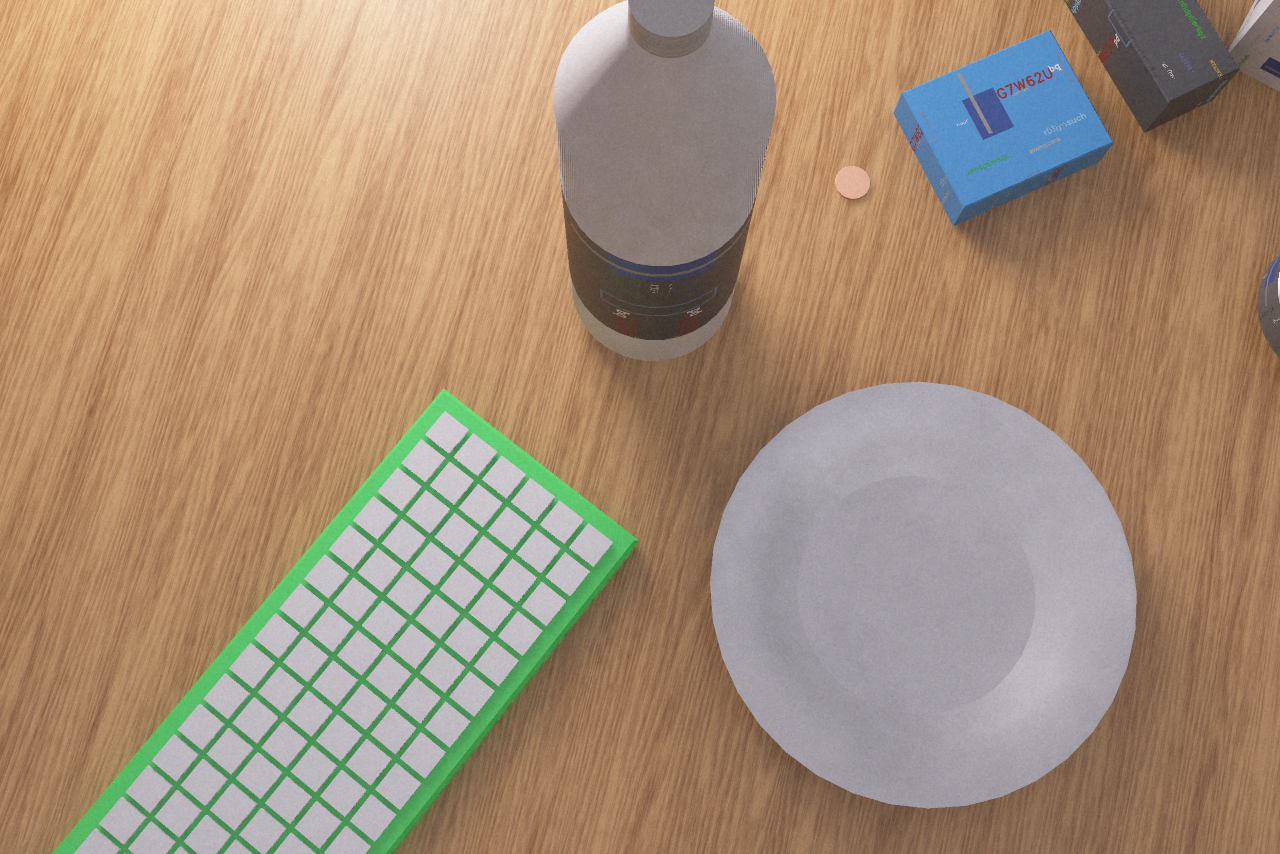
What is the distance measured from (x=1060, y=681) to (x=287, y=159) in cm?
49.5

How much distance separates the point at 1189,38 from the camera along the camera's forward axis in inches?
32.61

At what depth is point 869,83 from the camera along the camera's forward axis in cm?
86.3

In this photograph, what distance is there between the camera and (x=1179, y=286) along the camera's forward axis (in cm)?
83.9

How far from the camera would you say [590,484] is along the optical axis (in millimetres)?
810

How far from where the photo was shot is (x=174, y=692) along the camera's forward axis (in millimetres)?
783

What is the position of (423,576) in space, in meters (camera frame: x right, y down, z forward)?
(-0.109, 0.076, 0.781)

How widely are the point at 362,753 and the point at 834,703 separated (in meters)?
0.236

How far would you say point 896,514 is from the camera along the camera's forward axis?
2.639ft

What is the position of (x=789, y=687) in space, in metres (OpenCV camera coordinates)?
(0.075, 0.131, 0.775)

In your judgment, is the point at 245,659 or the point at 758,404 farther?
the point at 758,404

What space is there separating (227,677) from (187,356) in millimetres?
175

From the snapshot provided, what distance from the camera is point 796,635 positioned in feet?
2.584

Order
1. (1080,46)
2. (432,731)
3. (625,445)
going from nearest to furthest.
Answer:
(432,731) → (625,445) → (1080,46)

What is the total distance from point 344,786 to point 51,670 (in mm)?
165

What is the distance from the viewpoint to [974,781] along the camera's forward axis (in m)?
0.759
